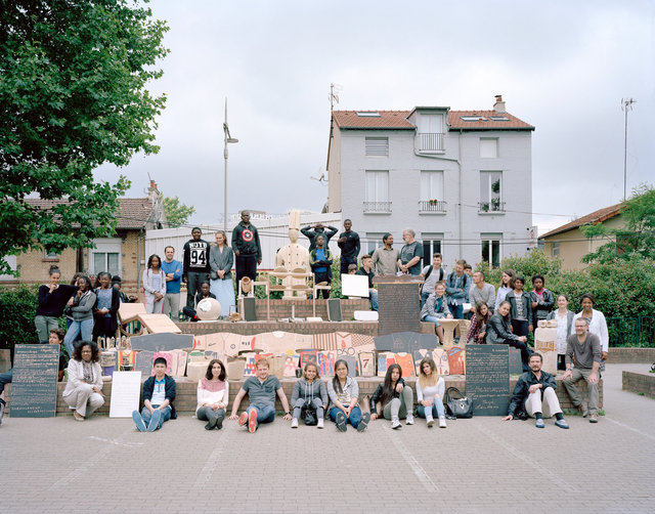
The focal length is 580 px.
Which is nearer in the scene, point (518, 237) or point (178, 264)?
point (178, 264)

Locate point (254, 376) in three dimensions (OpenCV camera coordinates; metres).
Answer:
(-1.12, 1.82, 8.92)

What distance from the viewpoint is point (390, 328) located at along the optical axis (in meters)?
12.6

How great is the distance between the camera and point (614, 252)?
1008 inches

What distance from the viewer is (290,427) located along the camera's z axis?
325 inches

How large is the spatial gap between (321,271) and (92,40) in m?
7.71

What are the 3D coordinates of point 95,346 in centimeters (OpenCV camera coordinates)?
(-353, 136, 889)

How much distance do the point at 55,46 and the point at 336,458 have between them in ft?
39.7

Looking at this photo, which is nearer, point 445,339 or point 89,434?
point 89,434

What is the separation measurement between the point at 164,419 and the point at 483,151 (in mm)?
26971

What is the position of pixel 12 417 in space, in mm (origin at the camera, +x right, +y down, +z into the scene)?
(-4786, 2436, 8891)

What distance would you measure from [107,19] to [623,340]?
16.7 m

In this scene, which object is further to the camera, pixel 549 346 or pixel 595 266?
pixel 595 266

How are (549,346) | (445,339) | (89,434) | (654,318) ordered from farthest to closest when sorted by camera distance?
(654,318) > (445,339) > (549,346) > (89,434)

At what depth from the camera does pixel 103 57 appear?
13859mm

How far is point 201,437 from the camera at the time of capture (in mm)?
7672

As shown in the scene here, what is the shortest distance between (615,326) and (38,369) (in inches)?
615

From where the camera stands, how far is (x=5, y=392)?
9.92 meters

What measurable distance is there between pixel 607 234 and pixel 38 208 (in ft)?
78.8

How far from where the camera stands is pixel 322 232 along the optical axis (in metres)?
14.2

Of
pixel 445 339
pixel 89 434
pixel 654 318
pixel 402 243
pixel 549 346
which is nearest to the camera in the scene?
pixel 89 434

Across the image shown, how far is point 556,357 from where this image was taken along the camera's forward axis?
32.3ft

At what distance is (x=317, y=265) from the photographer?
14.1m
